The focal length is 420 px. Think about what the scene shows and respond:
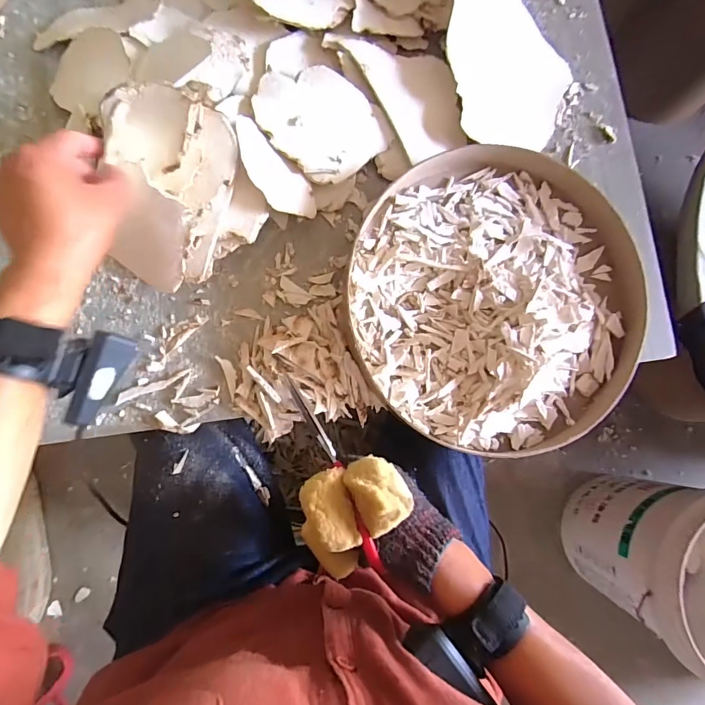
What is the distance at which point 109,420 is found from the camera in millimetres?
418

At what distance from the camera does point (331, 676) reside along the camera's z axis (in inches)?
9.93

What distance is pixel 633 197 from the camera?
0.475 metres

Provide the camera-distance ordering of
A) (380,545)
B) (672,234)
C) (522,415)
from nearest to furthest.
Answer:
1. (380,545)
2. (522,415)
3. (672,234)

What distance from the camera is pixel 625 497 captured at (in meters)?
0.791

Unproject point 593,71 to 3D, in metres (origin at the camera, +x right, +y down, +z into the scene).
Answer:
(0.283, -0.329, 0.495)

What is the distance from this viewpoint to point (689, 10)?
856 millimetres

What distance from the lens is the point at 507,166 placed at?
1.486 ft

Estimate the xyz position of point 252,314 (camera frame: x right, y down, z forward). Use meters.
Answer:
(-0.103, -0.039, 0.436)

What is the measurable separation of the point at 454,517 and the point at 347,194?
0.356 meters

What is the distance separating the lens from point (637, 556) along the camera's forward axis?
68.8 centimetres

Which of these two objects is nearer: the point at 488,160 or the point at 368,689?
the point at 368,689

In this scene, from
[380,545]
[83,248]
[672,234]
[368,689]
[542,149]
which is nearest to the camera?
[368,689]

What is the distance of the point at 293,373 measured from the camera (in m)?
0.410

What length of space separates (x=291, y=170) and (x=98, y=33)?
0.231 meters

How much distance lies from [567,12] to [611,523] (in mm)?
800

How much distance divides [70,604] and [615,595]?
108.7 centimetres

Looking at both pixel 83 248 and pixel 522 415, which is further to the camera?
pixel 522 415

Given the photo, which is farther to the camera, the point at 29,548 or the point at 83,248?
the point at 29,548

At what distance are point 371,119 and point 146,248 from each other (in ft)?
0.866

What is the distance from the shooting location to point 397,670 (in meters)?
0.259

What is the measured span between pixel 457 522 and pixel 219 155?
1.399ft

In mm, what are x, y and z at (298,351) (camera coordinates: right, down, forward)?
(-52, -1, 410)
